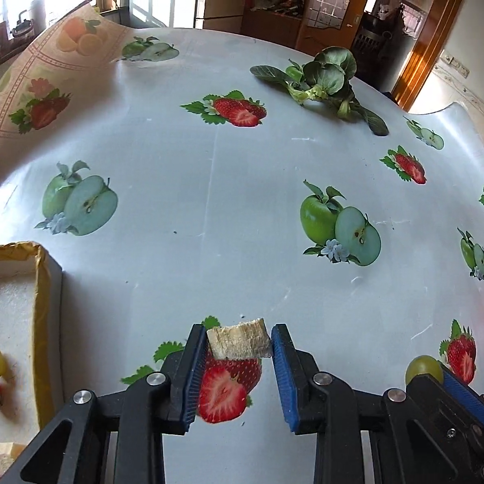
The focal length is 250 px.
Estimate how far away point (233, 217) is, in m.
0.209
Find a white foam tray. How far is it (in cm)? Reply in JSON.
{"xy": [47, 308], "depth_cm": 13.5}
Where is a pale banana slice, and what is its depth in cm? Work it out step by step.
Position in the image: (237, 344)
Edges: (210, 345), (268, 337)
Size in pixels = sqrt((268 - 210)**2 + (345 - 337)**2) = 59 px
True size ~ 2.6 cm
Distance from the camera = focal length * true size / size in pixels = 250 * 2.6 / 59 = 11.0 cm
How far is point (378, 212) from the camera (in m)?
0.240
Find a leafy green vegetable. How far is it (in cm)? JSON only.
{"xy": [320, 87], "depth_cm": 25.5}
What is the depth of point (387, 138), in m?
0.297
